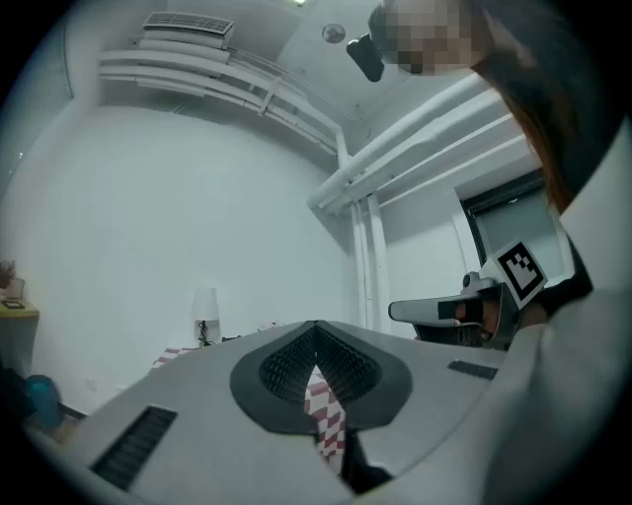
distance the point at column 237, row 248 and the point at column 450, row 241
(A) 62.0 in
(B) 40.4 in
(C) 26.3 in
A
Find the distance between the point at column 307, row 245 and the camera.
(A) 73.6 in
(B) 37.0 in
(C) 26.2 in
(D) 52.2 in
D
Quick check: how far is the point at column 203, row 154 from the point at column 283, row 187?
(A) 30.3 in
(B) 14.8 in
A
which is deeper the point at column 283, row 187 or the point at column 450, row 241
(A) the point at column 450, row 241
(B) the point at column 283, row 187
B
